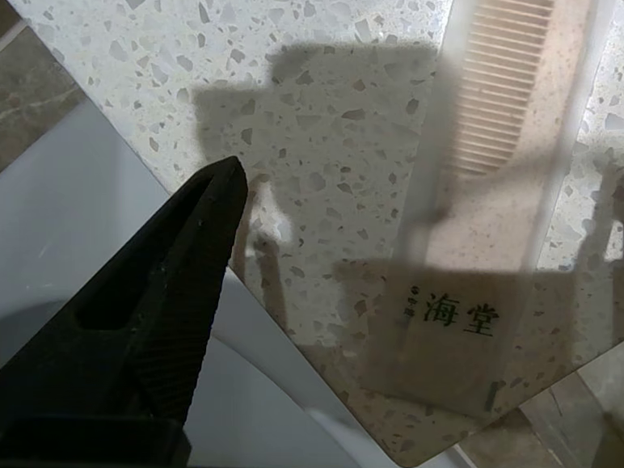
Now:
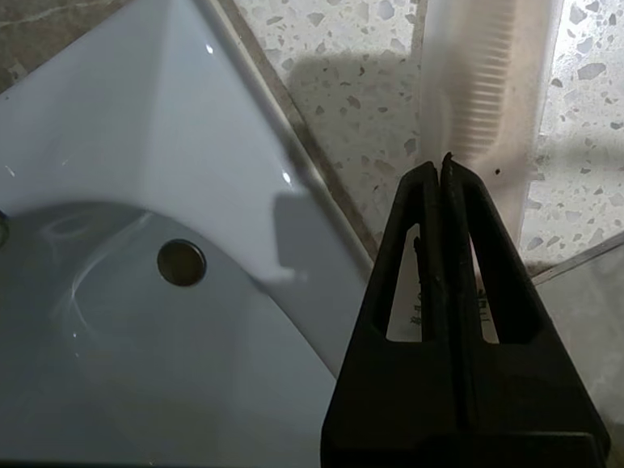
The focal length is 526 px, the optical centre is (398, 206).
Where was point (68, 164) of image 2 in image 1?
[41, 266]
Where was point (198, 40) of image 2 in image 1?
hidden
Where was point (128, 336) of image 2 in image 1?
hidden
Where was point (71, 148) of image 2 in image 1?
[42, 250]
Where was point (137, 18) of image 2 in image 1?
[92, 116]
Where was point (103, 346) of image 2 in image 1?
hidden
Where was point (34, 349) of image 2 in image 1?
hidden
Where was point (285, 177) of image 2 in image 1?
hidden
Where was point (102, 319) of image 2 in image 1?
hidden
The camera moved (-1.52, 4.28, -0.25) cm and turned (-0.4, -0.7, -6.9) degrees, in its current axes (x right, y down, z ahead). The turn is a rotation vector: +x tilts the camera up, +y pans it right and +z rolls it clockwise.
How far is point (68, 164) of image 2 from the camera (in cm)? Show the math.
In image 1: (41, 266)
Lens distortion: small
Without the rotation = (41, 266) rotated by (0.4, 0.7, 6.9) degrees = (46, 219)
Parallax in y = 219 - 164 = 55 px
Pixels from centre = 219 - 206 = 13 px
Depth = (focal length · move down - pixels from centre · move ahead) / parallax = (526 · 4.28 - 13 · (-0.25)) / 55 = (2251.28 - (-3.25)) / 55 = 2254.53 / 55 = 41.0 cm
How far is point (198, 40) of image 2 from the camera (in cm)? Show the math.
In image 1: hidden, so can't triangulate
Depth ≈ 36.8 cm
